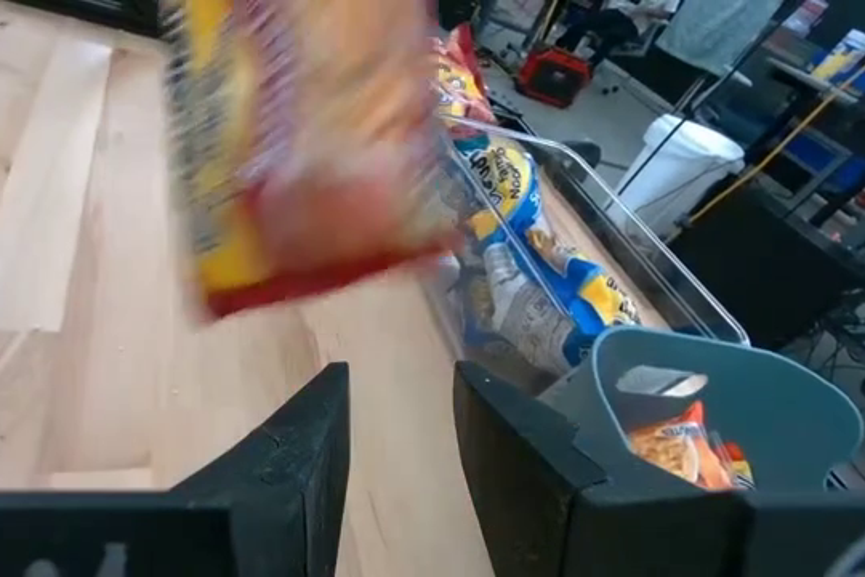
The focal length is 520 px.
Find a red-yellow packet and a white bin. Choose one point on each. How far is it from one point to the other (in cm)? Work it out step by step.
Red-yellow packet: at (670, 443), depth: about 23.6 cm
White bin: at (699, 157), depth: about 235.5 cm
Gap in the image plane: about 157.4 cm
Depth gap = 235.5 - 23.6 = 211.9 cm
Straight-line distance = sqrt(gap in the image plane^2 + depth gap^2) = sqrt(157.4^2 + 211.9^2) = 264.0 cm
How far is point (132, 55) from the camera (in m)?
0.51
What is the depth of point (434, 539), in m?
0.26
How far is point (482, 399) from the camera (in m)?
0.09
